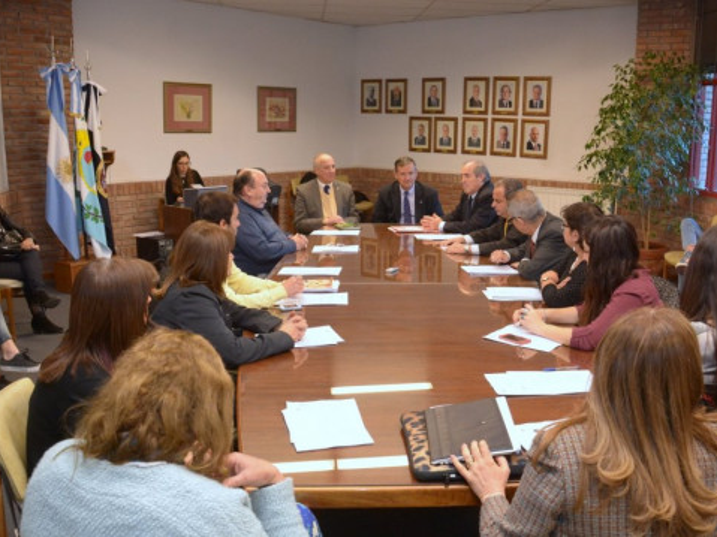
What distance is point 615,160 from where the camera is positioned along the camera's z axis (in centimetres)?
747

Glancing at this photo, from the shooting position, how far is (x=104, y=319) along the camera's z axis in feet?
6.98

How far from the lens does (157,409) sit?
4.53 ft

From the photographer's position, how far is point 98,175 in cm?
717

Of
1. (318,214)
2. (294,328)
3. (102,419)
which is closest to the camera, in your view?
(102,419)

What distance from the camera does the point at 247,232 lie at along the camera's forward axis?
16.0 ft

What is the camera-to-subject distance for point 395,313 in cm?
337

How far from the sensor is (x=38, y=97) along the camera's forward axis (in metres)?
7.37

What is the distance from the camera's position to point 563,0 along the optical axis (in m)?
8.05

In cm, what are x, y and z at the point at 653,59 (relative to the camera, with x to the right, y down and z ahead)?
(308, -219, 780)

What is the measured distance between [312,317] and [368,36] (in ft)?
26.2

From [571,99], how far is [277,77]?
370 centimetres

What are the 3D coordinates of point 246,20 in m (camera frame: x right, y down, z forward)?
(-1.35, -3.01, 9.32)

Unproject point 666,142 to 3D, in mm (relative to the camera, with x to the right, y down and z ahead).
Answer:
(3034, -1238, 7349)

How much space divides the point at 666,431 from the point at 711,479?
20 centimetres

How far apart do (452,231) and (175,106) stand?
4232mm

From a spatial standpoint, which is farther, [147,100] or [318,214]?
[147,100]

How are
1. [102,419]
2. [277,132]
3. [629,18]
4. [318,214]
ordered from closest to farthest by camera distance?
[102,419] < [318,214] < [629,18] < [277,132]

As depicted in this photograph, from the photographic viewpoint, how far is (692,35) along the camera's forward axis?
25.3 ft

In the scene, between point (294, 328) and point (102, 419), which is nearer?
point (102, 419)

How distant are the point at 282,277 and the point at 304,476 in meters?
2.36

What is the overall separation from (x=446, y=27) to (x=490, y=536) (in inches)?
352
